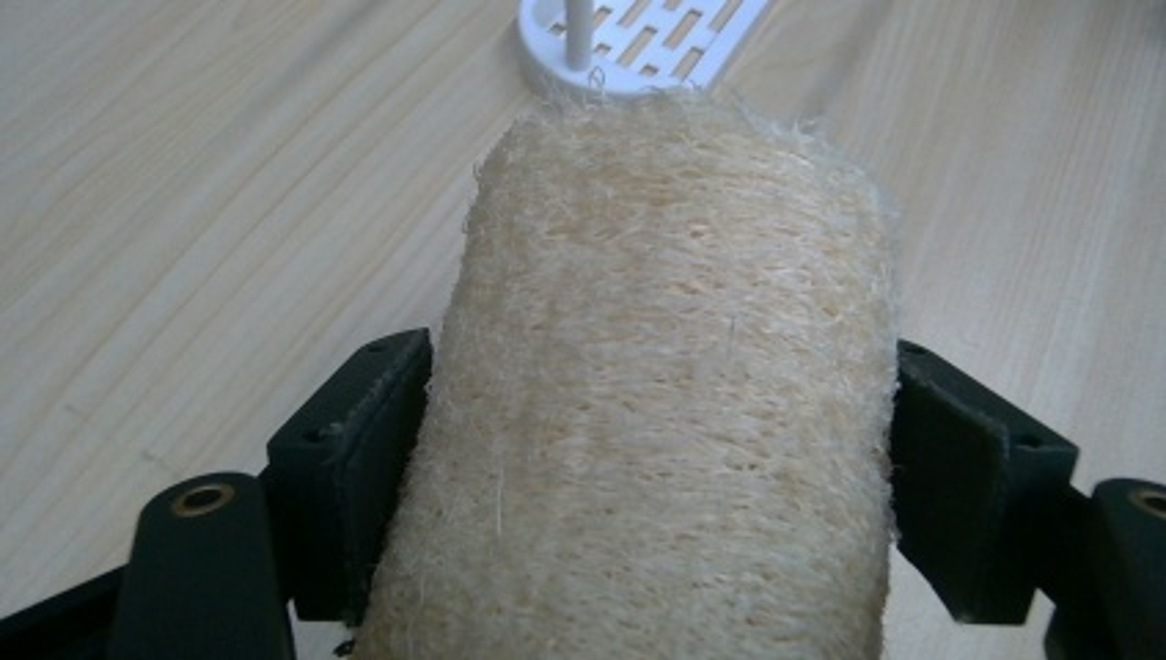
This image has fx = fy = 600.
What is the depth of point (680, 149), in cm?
6.8
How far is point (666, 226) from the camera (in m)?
0.066
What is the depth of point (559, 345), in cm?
6.4
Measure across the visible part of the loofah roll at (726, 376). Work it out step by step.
Actual span ≈ 5.7 cm
Edge pixels: (435, 376), (895, 376)
Span in pixels = 895 - 435 = 460 px
